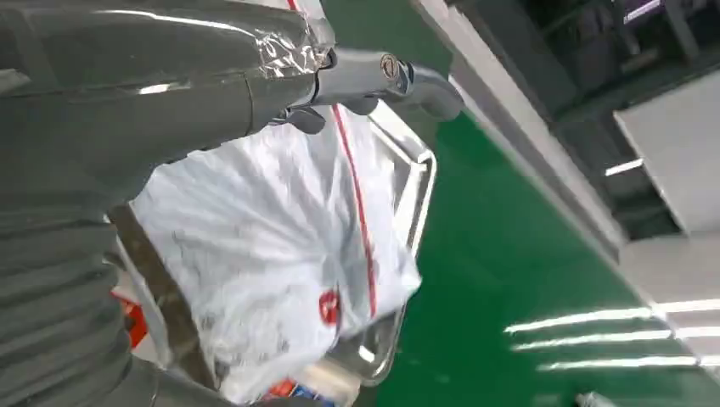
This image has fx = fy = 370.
Please report the distance between the lens and the surface at (371, 365). I need it in m. Answer: 0.256
Depth to the surface at (367, 35), please. I need it in m. Answer: 0.463
Identify whichever of the surface at (374, 33) and the surface at (391, 326) lies farther from the camera. Answer: surface at (374, 33)
Where along the depth axis is the surface at (394, 313), counting from the camera (m)? Answer: 0.283
Tell me if the surface at (138, 312) is nearer to the camera than 0.092 meters. Answer yes or no. Answer: no
Judging from the image, how far is the surface at (374, 33) from the surface at (391, 326) (m)? Answer: 0.380
